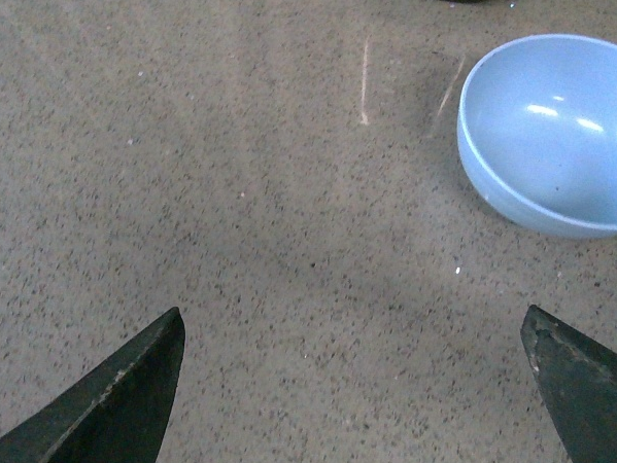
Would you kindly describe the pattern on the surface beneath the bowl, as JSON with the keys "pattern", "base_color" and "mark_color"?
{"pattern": "speckled", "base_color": "grey-brown", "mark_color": "whitish"}
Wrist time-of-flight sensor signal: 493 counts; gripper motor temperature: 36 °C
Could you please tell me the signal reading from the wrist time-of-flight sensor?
493 counts
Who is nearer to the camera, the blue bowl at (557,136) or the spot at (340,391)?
spot at (340,391)
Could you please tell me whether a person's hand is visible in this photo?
No, there is no person's hand visible in the photo.
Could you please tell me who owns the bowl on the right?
I'm sorry, but I can't tell from the photo who owns the bowl.
